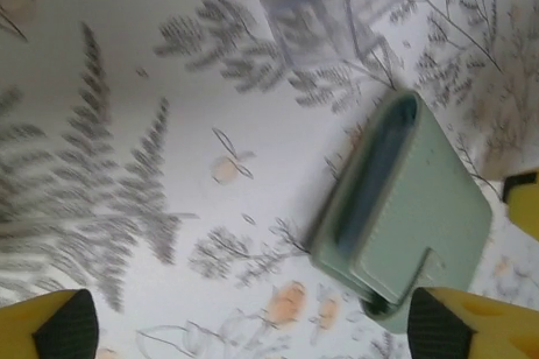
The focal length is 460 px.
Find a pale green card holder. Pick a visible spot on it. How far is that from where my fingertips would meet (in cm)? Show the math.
Where the fingertips would meet: at (252, 309), depth ≈ 9.4 cm
Pale green card holder: at (424, 215), depth ≈ 18.0 cm
Forward = object depth − fingertip depth = 18.0 − 9.4 = 8.6 cm
Right of the fingertips ≈ 7.0 cm
Down from the fingertips ≈ -0.6 cm
Straight-line distance = √(forward² + right² + down²) = √(8.6² + 7.0² + (-0.6)²) = 11.1 cm
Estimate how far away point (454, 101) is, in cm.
21.7
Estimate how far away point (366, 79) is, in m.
0.174
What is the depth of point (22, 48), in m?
0.101
